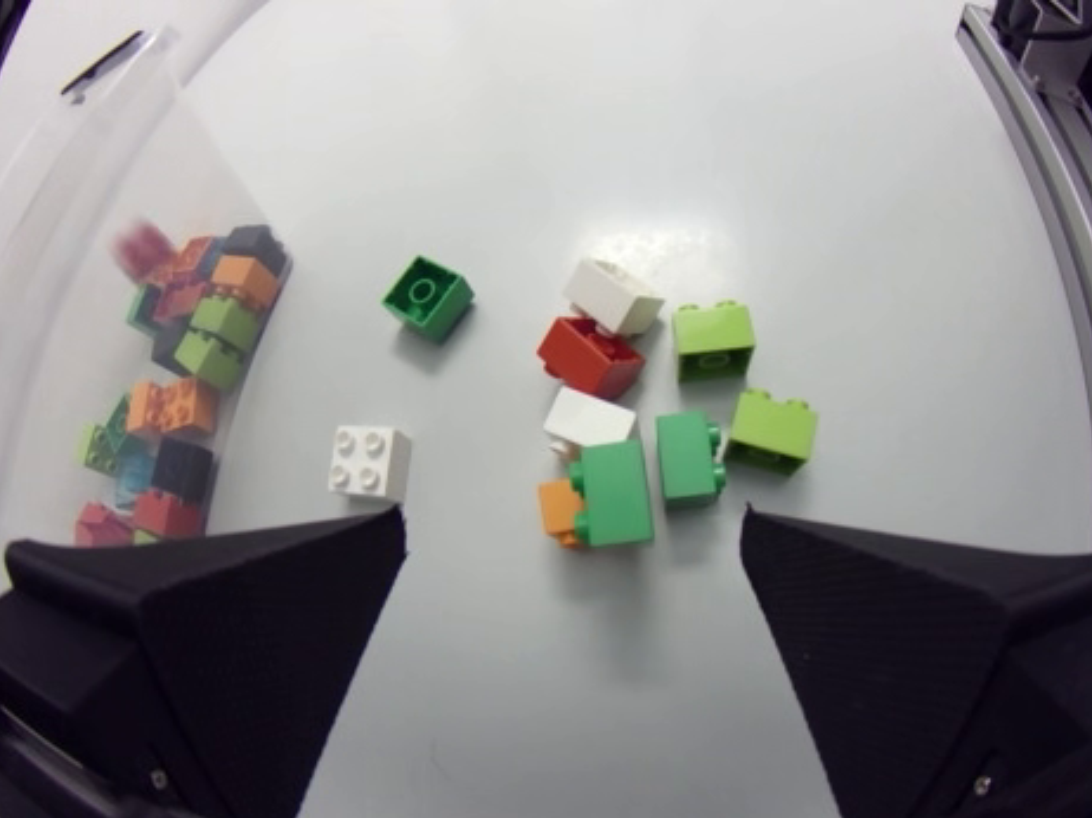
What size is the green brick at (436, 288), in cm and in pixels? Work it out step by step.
Physical size ~ 3.4 cm
Edge pixels: (410, 324), (451, 269)
Apparent size = sqrt((451 - 410)**2 + (324 - 269)**2) = 69 px
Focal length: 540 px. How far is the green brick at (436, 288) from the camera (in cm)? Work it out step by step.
Distance from the camera = focal length * physical size / apparent size = 540 * 3.4 / 69 = 26.6 cm
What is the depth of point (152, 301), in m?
0.20
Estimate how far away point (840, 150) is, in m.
0.27
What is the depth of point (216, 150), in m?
0.22
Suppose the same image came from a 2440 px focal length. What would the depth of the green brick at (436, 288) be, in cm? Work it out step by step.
Distance from the camera = focal length * physical size / apparent size = 2440 * 3.4 / 69 = 120.2 cm
